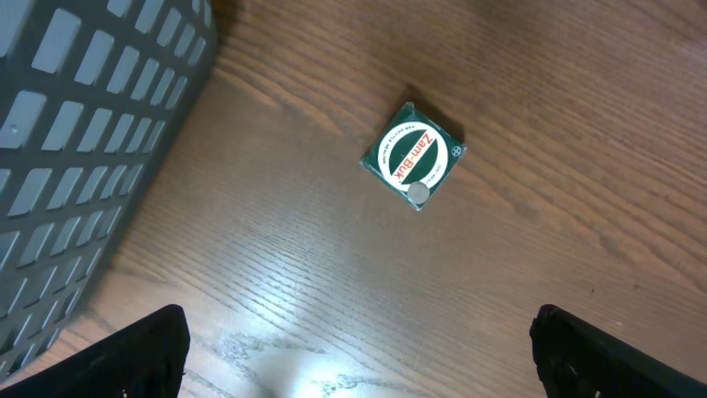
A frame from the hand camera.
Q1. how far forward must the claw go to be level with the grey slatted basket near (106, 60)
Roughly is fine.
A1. 12 cm

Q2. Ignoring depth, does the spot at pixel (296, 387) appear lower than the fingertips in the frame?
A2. yes

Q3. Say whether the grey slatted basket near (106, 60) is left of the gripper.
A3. yes

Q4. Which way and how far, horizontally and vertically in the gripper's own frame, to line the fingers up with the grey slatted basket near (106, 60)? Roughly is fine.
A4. left by 12 cm, up by 6 cm

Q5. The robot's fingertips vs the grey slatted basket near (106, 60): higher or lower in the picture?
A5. lower

